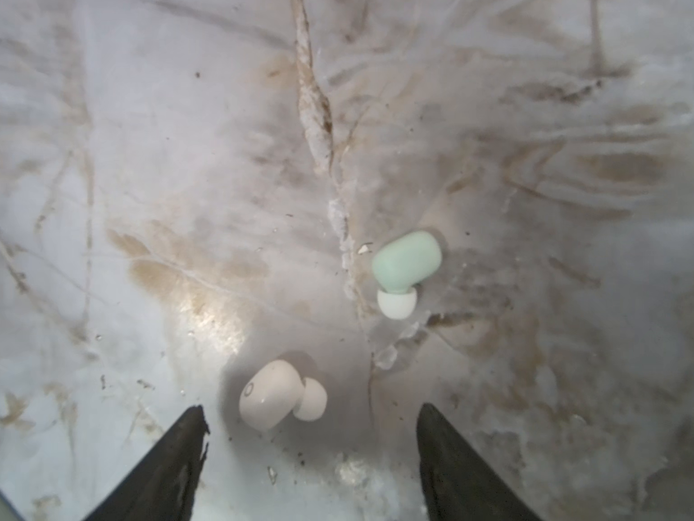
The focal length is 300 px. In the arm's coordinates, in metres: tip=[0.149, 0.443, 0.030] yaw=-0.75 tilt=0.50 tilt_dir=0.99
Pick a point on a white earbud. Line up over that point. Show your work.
White earbud: at (271, 397)
Where the gripper would land: (311, 404)
Gap right in the image ≈ -0.013 m
Gap up in the image ≈ 0.005 m
Image right, in the arm's axes = (cos(yaw), sin(yaw)) = (cos(-0.75), sin(-0.75)) = (0.732, -0.682)
Image up, in the arm's axes = (-sin(yaw), cos(yaw)) = (0.682, 0.732)
Move = gap right · image right + gap up · image up = -0.013 · (0.732, -0.682) + 0.005 · (0.682, 0.732) = (-0.006, 0.013) m
New position = tip + move = (0.149, 0.443) + (-0.006, 0.013) = (0.143, 0.456) m
Length of the move = √((-0.006)² + 0.013²) = 0.014 m
Lined up to begin with (within 0.02 m)? 0.014 < 0.02, so yes
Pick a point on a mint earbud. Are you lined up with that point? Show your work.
Mint earbud: at (406, 262)
Where the gripper would land: (311, 404)
Gap right in the image ≈ 0.031 m
Gap up in the image ≈ 0.046 m
Image right, in the arm's axes = (cos(yaw), sin(yaw)) = (cos(-0.75), sin(-0.75)) = (0.732, -0.682)
Image up, in the arm's axes = (-sin(yaw), cos(yaw)) = (0.682, 0.732)
Move = gap right · image right + gap up · image up = 0.031 · (0.732, -0.682) + 0.046 · (0.682, 0.732) = (0.054, 0.013) m
New position = tip + move = (0.149, 0.443) + (0.054, 0.013) = (0.203, 0.456) m
Length of the move = √(0.054² + 0.013²) = 0.056 m
Lined up (within 0.02 m)? 0.056 ≥ 0.02, so no
